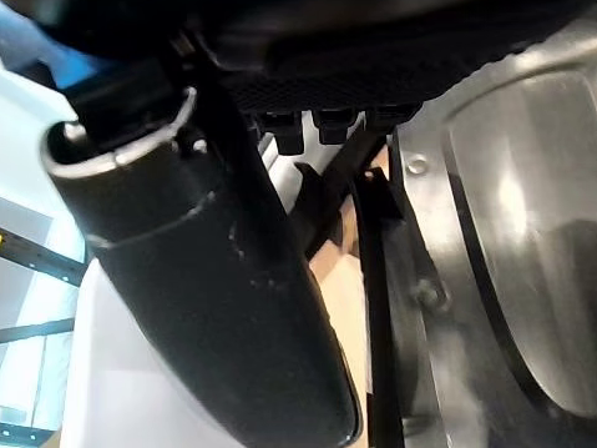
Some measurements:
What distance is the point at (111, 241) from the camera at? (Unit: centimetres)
5.7 cm.
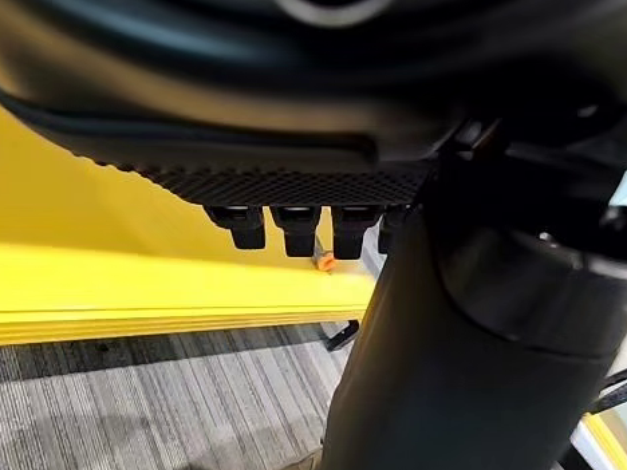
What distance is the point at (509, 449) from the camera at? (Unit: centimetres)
6.9 cm.
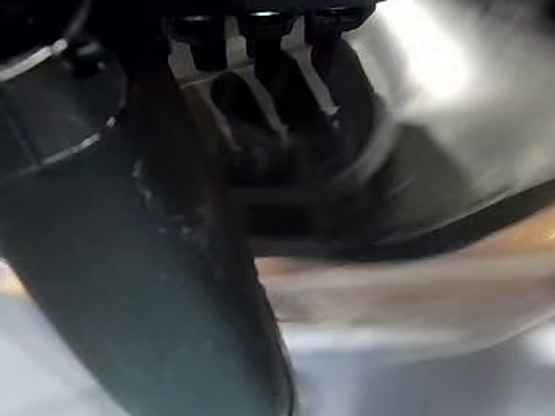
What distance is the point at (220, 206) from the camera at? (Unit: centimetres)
7.6 cm.
